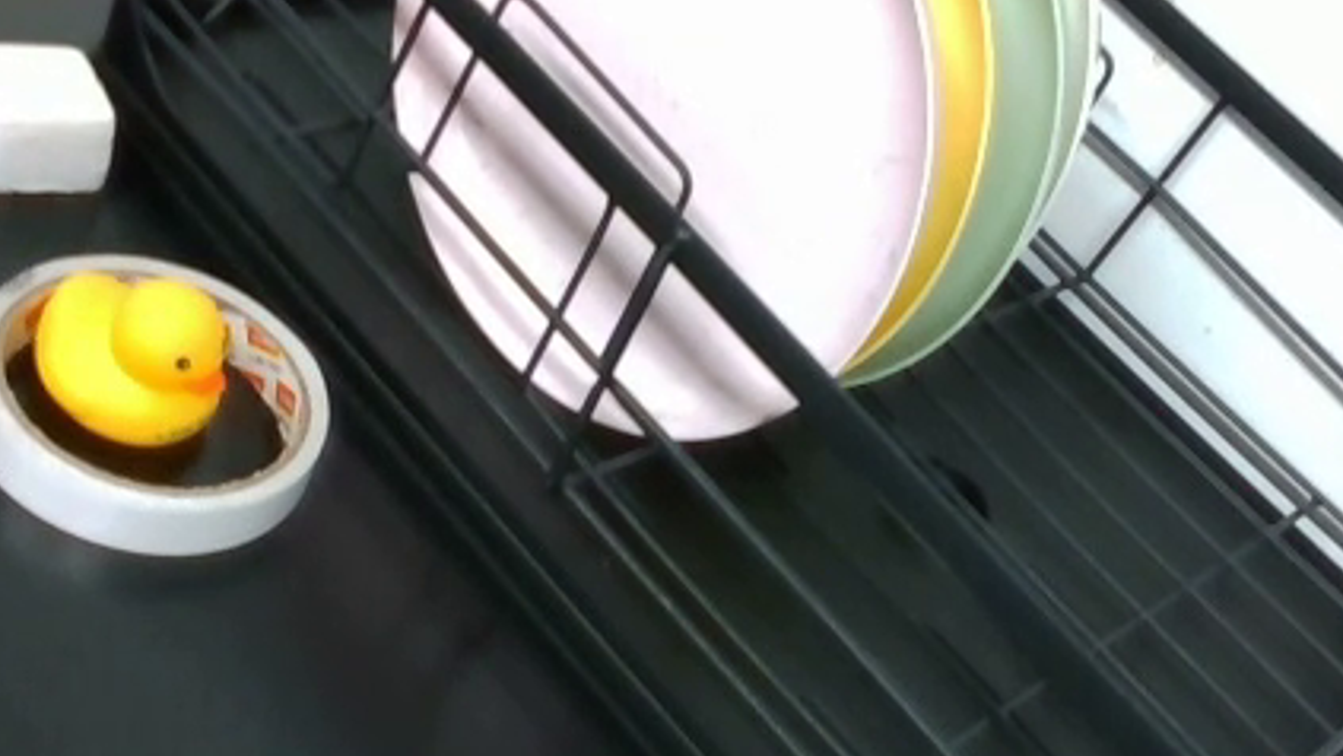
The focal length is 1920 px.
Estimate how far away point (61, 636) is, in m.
0.465
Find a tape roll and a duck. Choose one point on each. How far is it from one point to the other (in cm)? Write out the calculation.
Tape roll: pixel (93, 503), depth ≈ 48.3 cm
Duck: pixel (128, 351), depth ≈ 50.0 cm
Gap across the image ≈ 4.0 cm
Depth gap = 50.0 - 48.3 = 1.7 cm
Straight-line distance = √(gap across the image² + depth gap²) = √(4.0² + 1.7²) = 4.3 cm
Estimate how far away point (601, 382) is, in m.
0.516
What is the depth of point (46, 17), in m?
0.607
